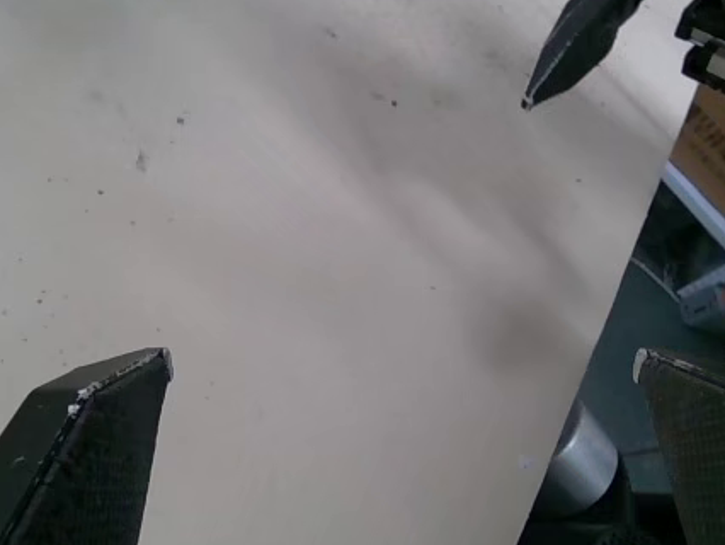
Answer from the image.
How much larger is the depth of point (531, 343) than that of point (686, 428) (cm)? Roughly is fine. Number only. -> 15
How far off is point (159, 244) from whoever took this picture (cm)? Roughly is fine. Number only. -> 18
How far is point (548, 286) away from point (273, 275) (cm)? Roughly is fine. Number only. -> 12
